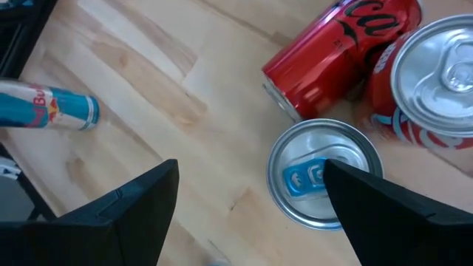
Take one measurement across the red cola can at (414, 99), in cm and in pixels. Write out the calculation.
Real span ≈ 5.6 cm
Edge pixels: (414, 32), (414, 144)
Span in the image = 144 - 32 = 112 px
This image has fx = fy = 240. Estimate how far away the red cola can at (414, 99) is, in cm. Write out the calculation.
Depth = focal length × real span / span in the image = 240 × 5.6 / 112 = 12.0 cm
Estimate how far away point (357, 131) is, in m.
0.11
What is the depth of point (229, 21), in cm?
27.9
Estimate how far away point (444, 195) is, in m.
0.20
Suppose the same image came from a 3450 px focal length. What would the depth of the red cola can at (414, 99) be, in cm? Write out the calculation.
Depth = focal length × real span / span in the image = 3450 × 5.6 / 112 = 172.5 cm
